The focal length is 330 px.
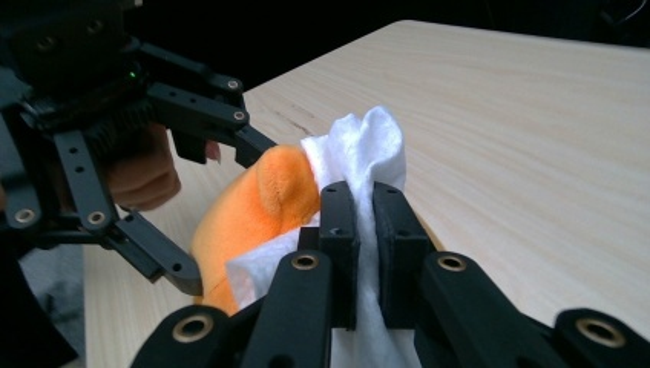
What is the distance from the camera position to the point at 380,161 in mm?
119

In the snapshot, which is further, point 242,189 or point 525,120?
point 525,120

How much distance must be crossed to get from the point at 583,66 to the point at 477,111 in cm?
14.0

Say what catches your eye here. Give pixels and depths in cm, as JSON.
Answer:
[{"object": "white tissue", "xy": [361, 154], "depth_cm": 12.2}]

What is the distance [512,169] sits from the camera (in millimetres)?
277

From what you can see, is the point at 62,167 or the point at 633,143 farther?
the point at 633,143

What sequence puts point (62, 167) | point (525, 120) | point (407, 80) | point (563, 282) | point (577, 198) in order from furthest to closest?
point (407, 80) → point (525, 120) → point (577, 198) → point (563, 282) → point (62, 167)

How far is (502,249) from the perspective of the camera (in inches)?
8.80

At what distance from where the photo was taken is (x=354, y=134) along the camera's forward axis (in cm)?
13.4

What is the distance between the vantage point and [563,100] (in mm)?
332

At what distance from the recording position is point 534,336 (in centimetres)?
4.8

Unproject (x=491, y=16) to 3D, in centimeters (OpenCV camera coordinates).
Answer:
(69.1, -69.6, 137.3)

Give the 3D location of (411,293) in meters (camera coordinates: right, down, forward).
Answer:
(0.020, 0.025, 0.076)

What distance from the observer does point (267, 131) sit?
1.387ft

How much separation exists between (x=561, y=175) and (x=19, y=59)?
0.335m

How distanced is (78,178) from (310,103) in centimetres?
34.8

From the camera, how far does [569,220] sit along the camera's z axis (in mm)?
228
